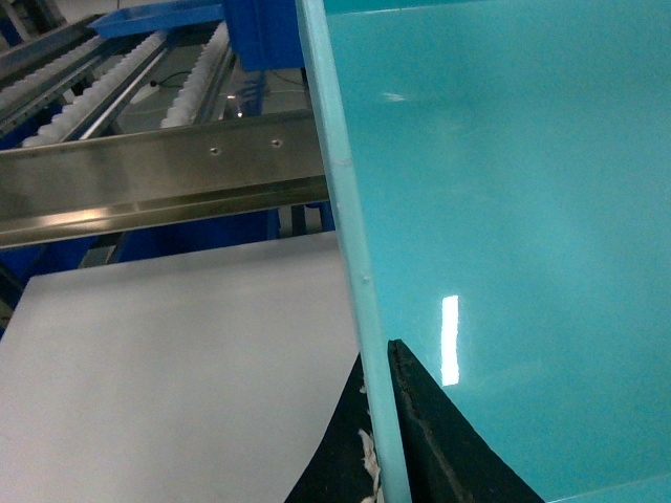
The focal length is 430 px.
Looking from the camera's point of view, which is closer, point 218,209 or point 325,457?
point 325,457

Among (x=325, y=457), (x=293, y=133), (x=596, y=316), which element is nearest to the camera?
(x=325, y=457)

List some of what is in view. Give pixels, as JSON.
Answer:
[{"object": "royal-blue crate", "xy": [158, 19]}]

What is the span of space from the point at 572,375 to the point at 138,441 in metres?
0.375

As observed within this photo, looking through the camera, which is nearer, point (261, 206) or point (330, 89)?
point (330, 89)

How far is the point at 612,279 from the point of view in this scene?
185mm

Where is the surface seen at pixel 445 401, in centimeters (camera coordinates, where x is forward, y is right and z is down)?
(7.5, 1.8, 2.5)

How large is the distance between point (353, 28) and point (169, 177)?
0.979 ft

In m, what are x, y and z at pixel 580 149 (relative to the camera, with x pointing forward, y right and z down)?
(0.197, 0.111, -0.052)

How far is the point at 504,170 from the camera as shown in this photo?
19.1cm

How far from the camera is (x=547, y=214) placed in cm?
18.9

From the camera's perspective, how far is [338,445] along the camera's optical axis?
6.6cm

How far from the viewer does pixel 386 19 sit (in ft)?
0.646

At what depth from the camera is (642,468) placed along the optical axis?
0.535 feet

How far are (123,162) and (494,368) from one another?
1.296 ft

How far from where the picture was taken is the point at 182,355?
0.452 m

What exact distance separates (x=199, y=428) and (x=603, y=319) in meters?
0.351

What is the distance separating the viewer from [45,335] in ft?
1.586
